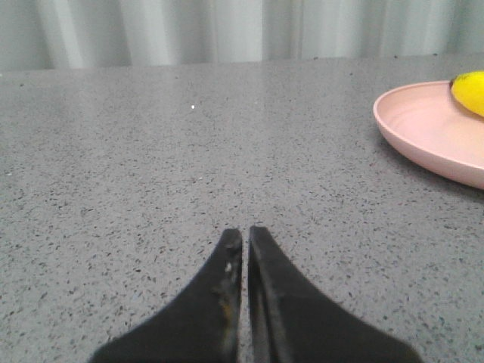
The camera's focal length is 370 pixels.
To bring the jaws onto the banana seen at column 467, row 85 vertically in the wrist view, the gripper should travel 2 cm up.
Measured at the fingertips, my distance to the plate seen at column 420, row 119 is 31 cm.
With the gripper as reference, the banana seen at column 467, row 85 sits to the right.
